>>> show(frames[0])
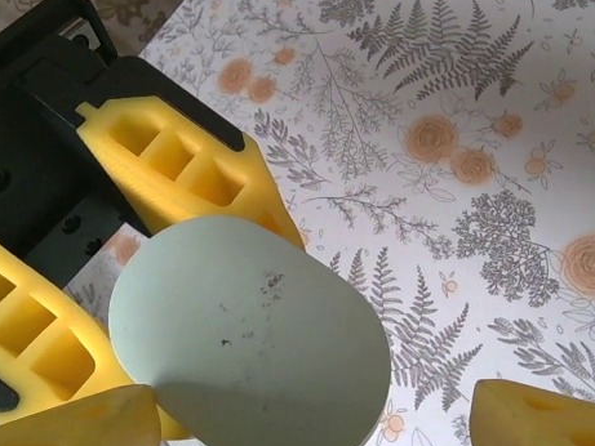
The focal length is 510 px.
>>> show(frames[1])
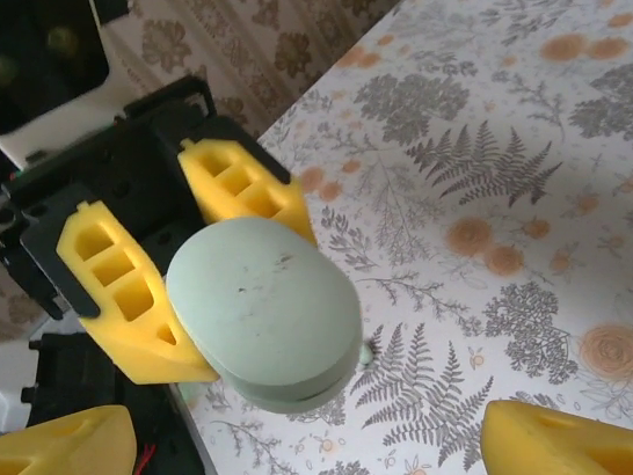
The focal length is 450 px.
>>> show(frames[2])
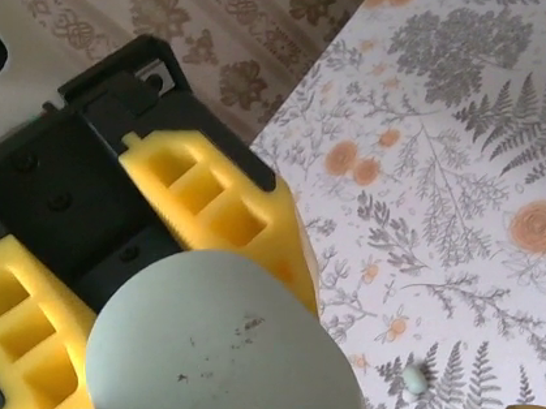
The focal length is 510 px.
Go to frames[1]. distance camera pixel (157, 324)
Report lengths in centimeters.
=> 12.4
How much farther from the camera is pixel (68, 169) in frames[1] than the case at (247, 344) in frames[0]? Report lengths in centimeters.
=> 6.1
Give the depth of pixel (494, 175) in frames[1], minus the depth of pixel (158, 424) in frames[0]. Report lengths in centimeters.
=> 34.8
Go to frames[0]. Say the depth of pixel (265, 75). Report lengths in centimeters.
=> 48.5
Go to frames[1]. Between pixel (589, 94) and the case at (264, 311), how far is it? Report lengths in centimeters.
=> 45.7
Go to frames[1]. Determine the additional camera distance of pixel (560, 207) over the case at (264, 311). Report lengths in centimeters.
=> 28.5
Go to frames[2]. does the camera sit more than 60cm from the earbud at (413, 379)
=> No.
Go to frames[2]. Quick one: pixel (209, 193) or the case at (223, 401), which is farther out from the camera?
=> pixel (209, 193)
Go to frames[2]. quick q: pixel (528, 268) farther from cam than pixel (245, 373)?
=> Yes.
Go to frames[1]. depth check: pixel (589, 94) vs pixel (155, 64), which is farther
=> pixel (155, 64)
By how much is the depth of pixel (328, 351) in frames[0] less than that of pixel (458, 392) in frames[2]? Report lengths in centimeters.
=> 25.4
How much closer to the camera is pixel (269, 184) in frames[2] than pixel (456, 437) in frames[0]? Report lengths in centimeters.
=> 19.8
